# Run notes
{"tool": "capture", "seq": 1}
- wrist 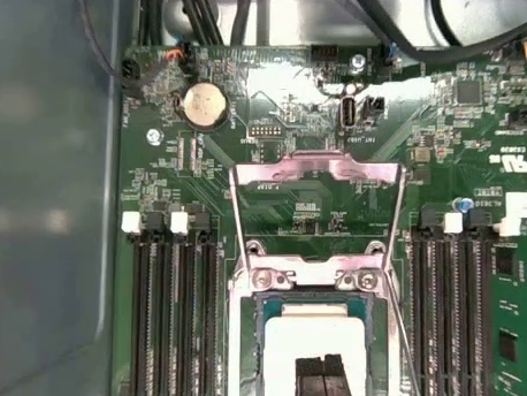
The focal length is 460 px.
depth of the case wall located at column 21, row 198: 0.15 meters.
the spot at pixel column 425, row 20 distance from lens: 0.22 meters.
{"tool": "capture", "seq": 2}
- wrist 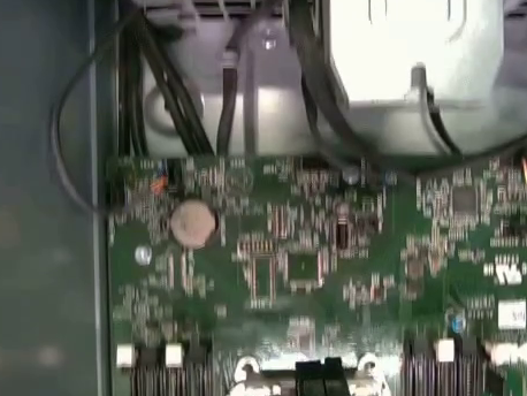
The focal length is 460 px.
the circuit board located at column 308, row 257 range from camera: 0.21 meters.
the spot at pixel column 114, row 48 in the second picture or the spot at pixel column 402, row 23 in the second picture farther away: The spot at pixel column 114, row 48 in the second picture.
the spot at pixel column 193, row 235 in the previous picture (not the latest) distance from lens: 0.20 meters.
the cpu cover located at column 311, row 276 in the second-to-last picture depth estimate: 0.20 meters.
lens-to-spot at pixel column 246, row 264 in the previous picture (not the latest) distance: 0.20 meters.
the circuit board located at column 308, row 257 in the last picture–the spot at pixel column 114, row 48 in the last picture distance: 0.13 meters.
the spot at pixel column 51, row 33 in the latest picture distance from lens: 0.17 meters.
